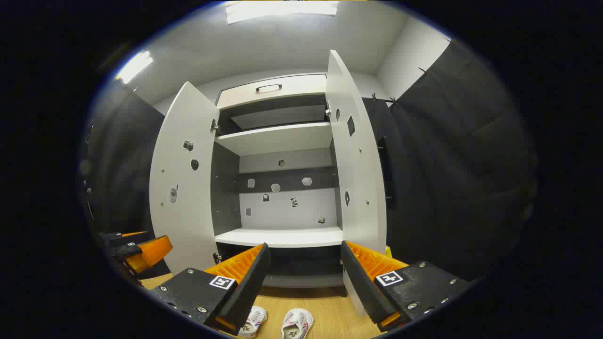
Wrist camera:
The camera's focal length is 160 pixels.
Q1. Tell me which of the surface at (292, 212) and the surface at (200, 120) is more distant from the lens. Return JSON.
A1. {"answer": "surface at (292, 212)"}

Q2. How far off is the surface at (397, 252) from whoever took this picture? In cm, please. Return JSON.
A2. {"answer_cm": 74.6}

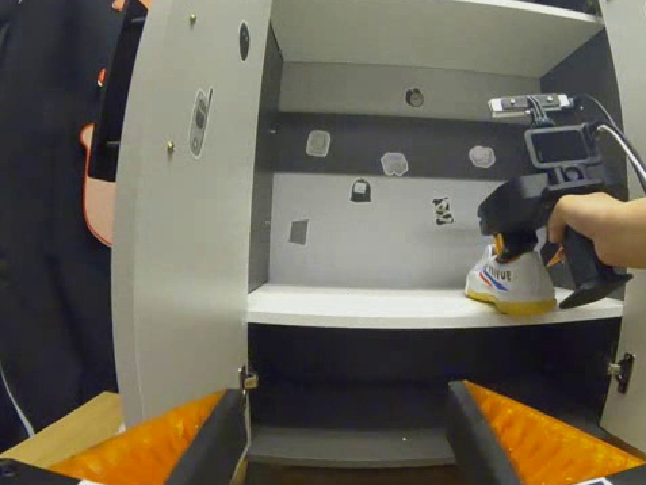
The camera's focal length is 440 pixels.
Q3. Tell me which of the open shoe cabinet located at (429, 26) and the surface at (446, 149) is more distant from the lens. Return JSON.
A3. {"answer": "surface at (446, 149)"}

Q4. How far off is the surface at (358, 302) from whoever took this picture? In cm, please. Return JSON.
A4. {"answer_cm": 57.9}

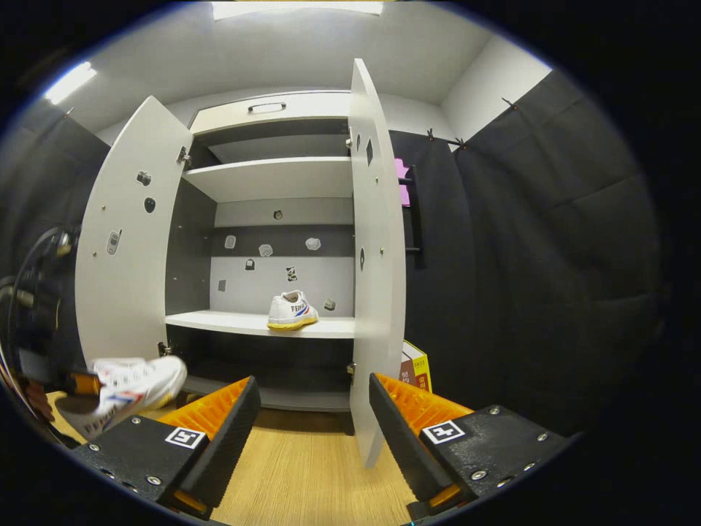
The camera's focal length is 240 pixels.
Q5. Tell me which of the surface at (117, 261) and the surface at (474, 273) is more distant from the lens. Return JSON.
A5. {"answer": "surface at (474, 273)"}

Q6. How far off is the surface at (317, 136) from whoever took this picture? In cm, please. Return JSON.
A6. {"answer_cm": 65.7}

